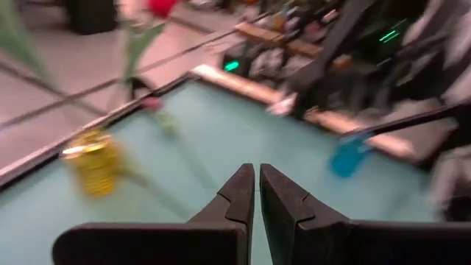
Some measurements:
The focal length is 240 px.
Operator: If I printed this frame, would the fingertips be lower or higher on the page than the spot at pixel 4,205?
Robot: The fingertips are higher in the frame.
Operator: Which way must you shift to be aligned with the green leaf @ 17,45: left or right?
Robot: Going by the photo, left.
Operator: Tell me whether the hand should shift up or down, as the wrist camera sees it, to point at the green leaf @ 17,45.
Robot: Direction: up.
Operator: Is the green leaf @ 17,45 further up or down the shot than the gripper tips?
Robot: The green leaf @ 17,45 is further up in the shot.
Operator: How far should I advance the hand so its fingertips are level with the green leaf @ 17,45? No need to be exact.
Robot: Still 179 millimeters.
